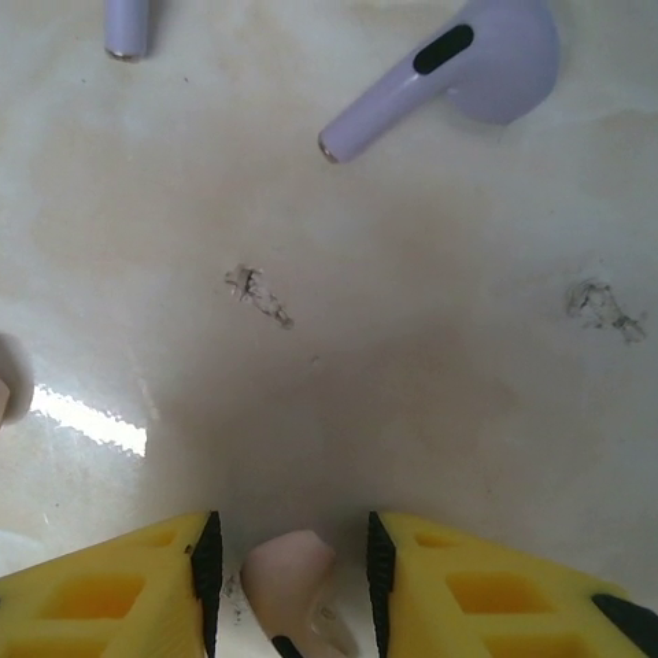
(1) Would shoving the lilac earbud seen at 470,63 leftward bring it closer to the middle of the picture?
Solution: Yes
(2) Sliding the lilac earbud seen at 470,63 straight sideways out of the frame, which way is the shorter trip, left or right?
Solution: Right
